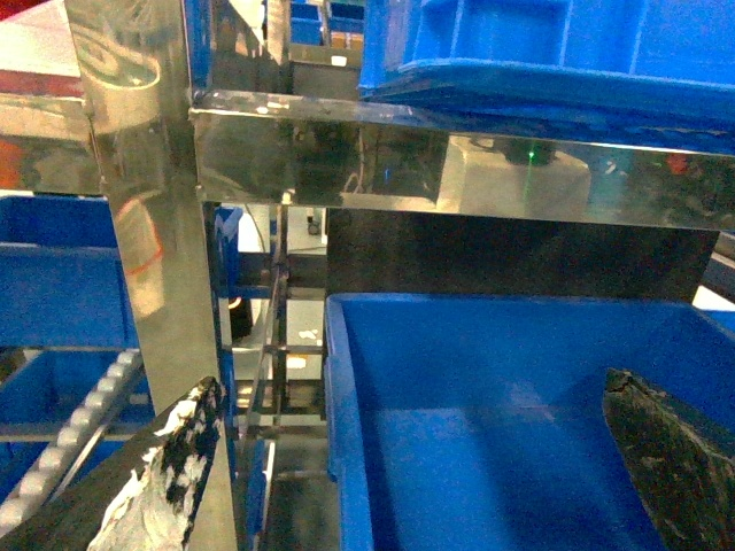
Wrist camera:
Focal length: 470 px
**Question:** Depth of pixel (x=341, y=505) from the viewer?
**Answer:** 26.7 cm

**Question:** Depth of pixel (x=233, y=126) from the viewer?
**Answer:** 17.3 cm

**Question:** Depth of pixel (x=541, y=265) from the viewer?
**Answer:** 55.3 cm

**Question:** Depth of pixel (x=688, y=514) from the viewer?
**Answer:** 7.9 cm

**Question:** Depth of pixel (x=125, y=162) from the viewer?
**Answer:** 17.6 cm

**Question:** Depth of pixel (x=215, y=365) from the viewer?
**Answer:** 23.3 cm

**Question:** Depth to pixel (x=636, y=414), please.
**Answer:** 9.3 cm

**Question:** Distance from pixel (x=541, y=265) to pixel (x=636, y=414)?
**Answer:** 48.4 cm

